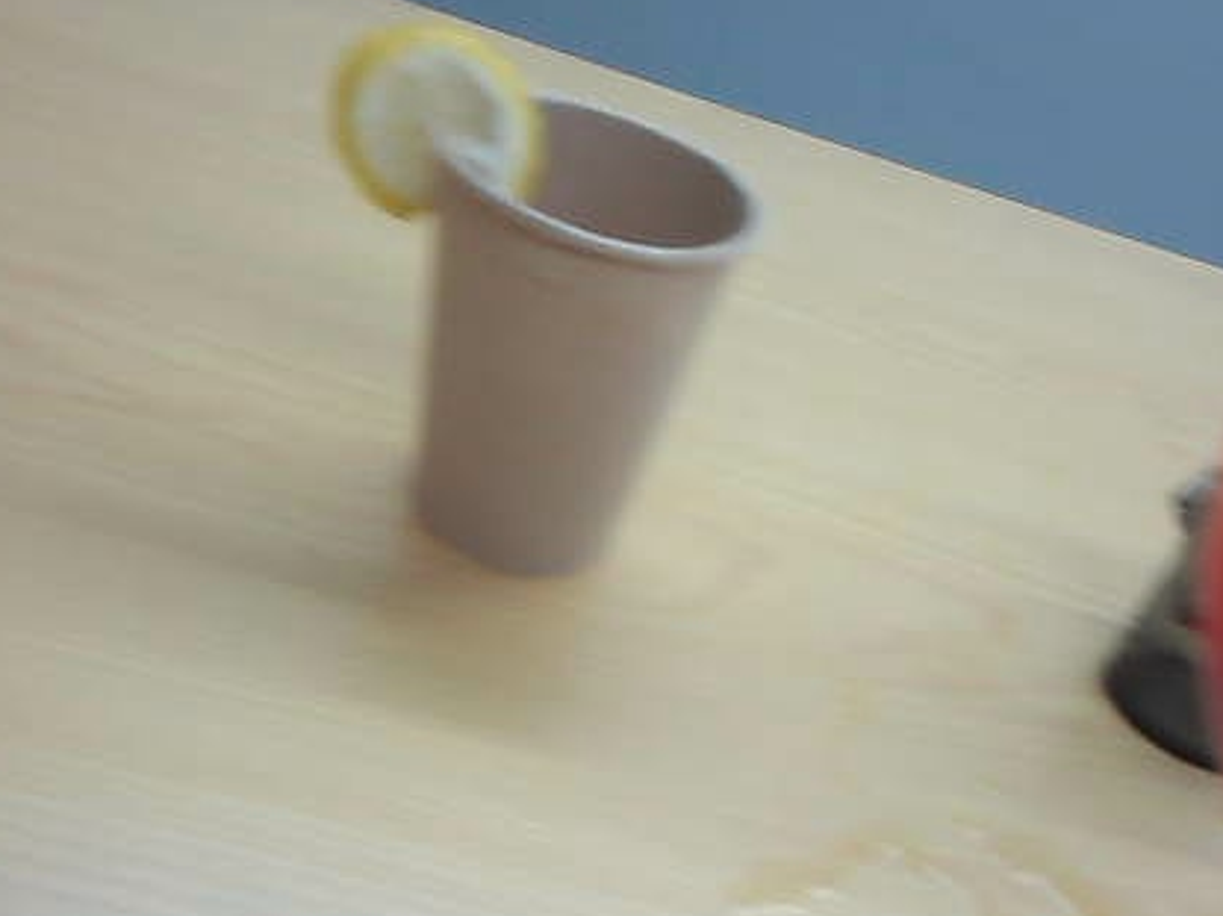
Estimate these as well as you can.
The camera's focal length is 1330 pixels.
The depth of the beige tumbler is 273 millimetres.
To fit around the beige tumbler, the fingers should spread 57 millimetres.
